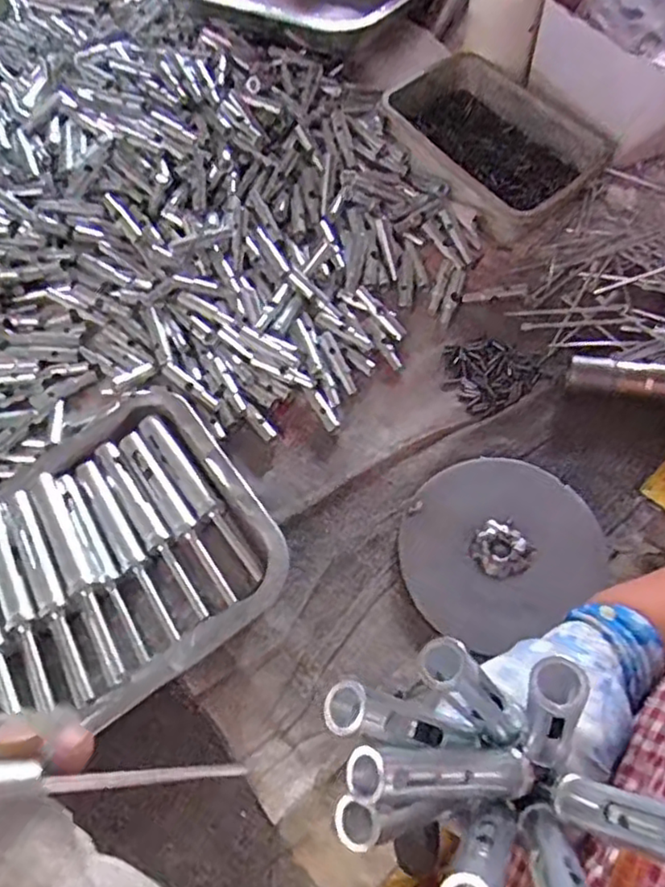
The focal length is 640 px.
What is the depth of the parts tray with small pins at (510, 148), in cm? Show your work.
Endpoints: (421, 72), (564, 206)
Actual size ≈ 16.7 cm
Size in the image = √((564 − 421)² + (206 − 72)²) = 196 px
Distance from the camera = focal length × actual size ÷ size in the image = 640 × 16.7 ÷ 196 = 54.5 cm
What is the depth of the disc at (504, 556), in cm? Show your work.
Endpoints: (397, 556), (608, 556)
Actual size ≈ 13.5 cm
Size in the image = 608 − 397 = 211 px
Distance from the camera = focal length × actual size ÷ size in the image = 640 × 13.5 ÷ 211 = 40.9 cm
